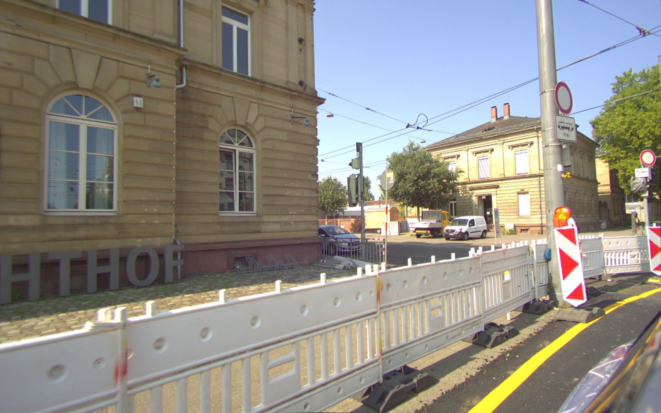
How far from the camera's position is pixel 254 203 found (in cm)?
1124

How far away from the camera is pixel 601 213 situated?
1556 inches

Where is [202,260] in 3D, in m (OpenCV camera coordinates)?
(-3.50, 1.56, 9.64)

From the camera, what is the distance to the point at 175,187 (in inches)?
353

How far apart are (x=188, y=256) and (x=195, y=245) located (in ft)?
1.08

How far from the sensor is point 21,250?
6.85 meters

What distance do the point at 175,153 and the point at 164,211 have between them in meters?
1.61

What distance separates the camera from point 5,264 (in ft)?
20.6

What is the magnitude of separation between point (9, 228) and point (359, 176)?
35.2 ft

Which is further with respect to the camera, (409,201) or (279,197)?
(409,201)

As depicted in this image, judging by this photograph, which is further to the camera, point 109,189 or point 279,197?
point 279,197

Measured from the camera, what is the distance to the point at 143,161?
8388 mm

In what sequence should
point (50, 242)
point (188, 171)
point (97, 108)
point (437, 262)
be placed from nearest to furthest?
point (50, 242)
point (97, 108)
point (188, 171)
point (437, 262)

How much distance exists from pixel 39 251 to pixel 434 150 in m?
37.9

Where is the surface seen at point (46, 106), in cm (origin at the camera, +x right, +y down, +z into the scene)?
(-594, -196, 727)

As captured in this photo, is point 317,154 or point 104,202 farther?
point 317,154

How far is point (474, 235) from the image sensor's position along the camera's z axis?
2618cm

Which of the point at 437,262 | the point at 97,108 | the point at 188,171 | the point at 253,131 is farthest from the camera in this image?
the point at 437,262

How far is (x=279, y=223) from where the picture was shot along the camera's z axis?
11411mm

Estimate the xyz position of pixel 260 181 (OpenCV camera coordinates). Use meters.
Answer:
(-2.14, -0.65, 11.18)

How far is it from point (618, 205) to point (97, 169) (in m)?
59.8

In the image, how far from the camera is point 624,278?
8.39m

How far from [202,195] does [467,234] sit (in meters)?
21.7
